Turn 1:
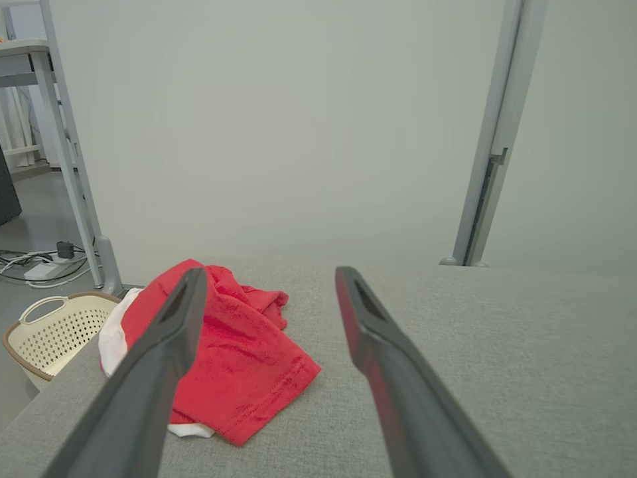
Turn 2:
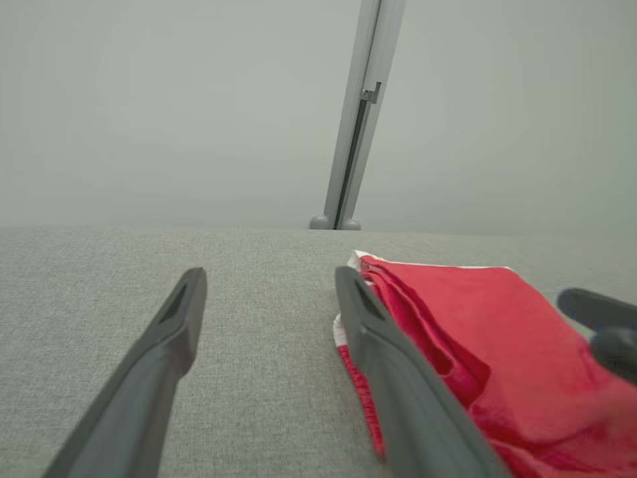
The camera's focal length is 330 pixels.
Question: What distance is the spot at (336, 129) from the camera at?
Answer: 0.636 meters.

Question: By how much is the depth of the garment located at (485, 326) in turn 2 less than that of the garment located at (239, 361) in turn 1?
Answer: 0.079 meters.

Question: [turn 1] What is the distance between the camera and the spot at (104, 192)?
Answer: 0.865 meters.

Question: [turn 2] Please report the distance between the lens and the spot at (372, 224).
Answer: 0.742 meters.

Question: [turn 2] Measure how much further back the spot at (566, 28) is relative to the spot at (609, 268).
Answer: 0.204 meters.

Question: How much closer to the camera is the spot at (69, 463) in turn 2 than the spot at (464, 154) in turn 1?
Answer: 0.715 meters.

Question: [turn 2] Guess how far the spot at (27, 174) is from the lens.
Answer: 0.555 meters.

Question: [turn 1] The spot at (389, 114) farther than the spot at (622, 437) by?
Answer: 0.492 meters.

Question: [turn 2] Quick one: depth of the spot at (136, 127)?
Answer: 0.559 meters.

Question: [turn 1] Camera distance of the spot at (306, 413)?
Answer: 0.256 meters.

